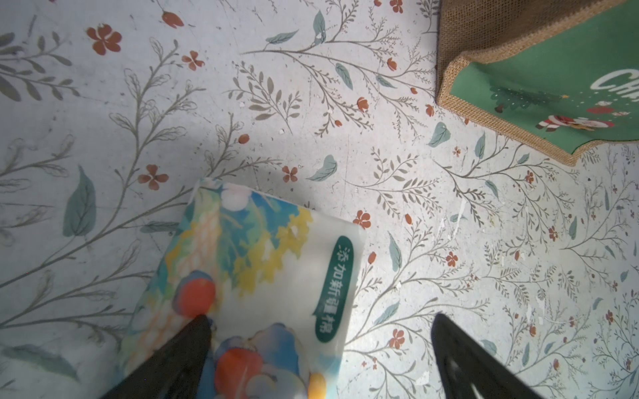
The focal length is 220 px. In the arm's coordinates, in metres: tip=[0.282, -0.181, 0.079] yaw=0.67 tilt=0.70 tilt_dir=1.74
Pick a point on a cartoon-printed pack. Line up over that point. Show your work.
Cartoon-printed pack: at (260, 261)
Where the gripper would land: (314, 320)
Offset right in the image ≈ -0.024 m
Offset up in the image ≈ 0.026 m
Image right, in the arm's axes = (cos(yaw), sin(yaw)) = (cos(0.67), sin(0.67)) = (0.784, 0.621)
Image up, in the arm's axes = (-sin(yaw), cos(yaw)) = (-0.621, 0.784)
Move = offset right × image right + offset up × image up = -0.024 × (0.784, 0.621) + 0.026 × (-0.621, 0.784) = (-0.035, 0.005) m
Goal = tip + move = (0.282, -0.181) + (-0.035, 0.005) = (0.247, -0.176) m
Length of the move = √((-0.035)² + 0.005²) = 0.035 m
Lined up already (within 0.02 m)? 0.035 ≥ 0.02, so no
